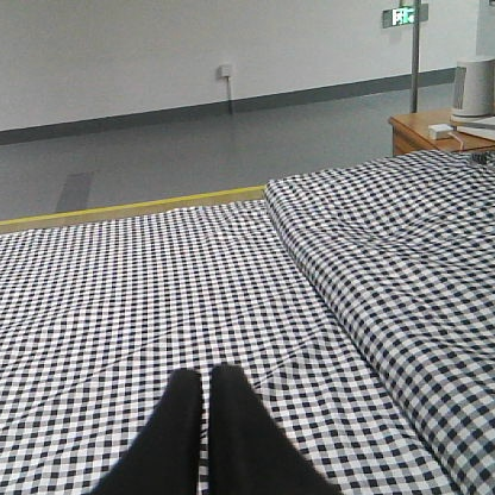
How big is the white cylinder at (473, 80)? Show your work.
Real size ≈ 18.1 cm
Edge pixels: (473, 57), (473, 117)
Size in the image = 117 - 57 = 60 px
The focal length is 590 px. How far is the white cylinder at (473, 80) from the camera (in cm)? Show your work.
Depth = focal length × real size / size in the image = 590 × 18.1 / 60 = 178.0 cm
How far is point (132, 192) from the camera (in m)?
3.328
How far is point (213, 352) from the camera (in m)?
0.920
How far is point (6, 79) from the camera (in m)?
4.564
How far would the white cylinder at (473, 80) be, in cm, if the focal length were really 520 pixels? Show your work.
Depth = focal length × real size / size in the image = 520 × 18.1 / 60 = 156.9 cm
